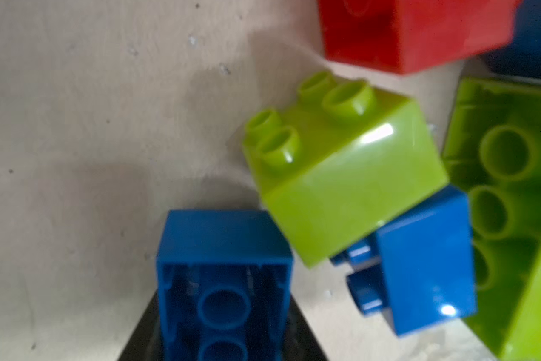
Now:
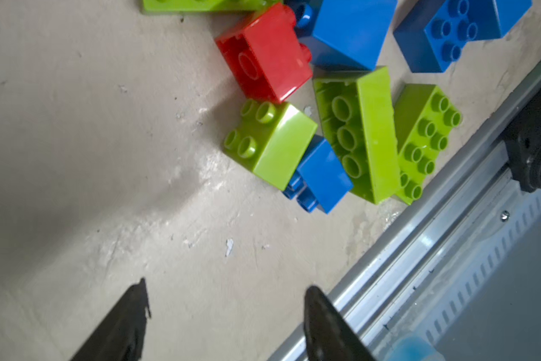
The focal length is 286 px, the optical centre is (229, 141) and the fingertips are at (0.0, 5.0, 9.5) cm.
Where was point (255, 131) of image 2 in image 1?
[308, 125]
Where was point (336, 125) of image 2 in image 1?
[472, 178]
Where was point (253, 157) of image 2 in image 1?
[286, 171]
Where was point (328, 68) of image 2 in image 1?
[509, 68]
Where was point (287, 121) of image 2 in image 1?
[390, 135]
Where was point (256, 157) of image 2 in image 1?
[291, 174]
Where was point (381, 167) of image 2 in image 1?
out of view
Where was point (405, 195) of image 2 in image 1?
out of view
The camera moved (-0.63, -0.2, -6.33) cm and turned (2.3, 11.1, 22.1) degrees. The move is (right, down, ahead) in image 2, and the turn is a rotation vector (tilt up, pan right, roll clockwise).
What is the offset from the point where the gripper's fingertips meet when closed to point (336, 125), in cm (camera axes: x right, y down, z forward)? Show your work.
Match in image 1: (472, 178)
Lens distortion: small
With the camera's turn undone = (472, 178) rotated by (-2.3, -11.1, -22.1) degrees = (389, 111)
Parallax in x = 389 - 336 = 53 px
Pixels from centre = 389 - 229 = 160 px
Depth = (focal length * move right - pixels from centre * move ahead) / parallax = (286 * (-0.63) - 160 * (-6.33)) / 53 = (-180.18 - (-1012.8)) / 53 = 832.62 / 53 = 15.7 cm
Right of the camera = (x - centre x) * depth / focal length = (336 - 229) * 15.7 / 286 = 5.9 cm
Down from the camera = (y - centre y) * depth / focal length = (125 - 141) * 15.7 / 286 = -0.9 cm
From the fingertips = (right, down, depth) - fingertips = (5.9, -0.9, 15.7) - (0.0, 5.0, 9.5) = (5.9, -5.9, 6.2) cm
Between the fingers? no
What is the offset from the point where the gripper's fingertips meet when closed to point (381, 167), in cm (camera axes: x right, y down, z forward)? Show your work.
Match in image 1: out of view, so can't triangulate
Depth by eye: about 15.1 cm
Right of the camera = (x - centre x) * depth / focal length = (381 - 229) * 15.1 / 286 = 8.0 cm
Down from the camera = (y - centre y) * depth / focal length = (167 - 141) * 15.1 / 286 = 1.4 cm
From the fingertips = (right, down, depth) - fingertips = (8.0, 1.4, 15.1) - (0.0, 5.0, 9.5) = (8.0, -3.6, 5.6) cm
Between the fingers? no
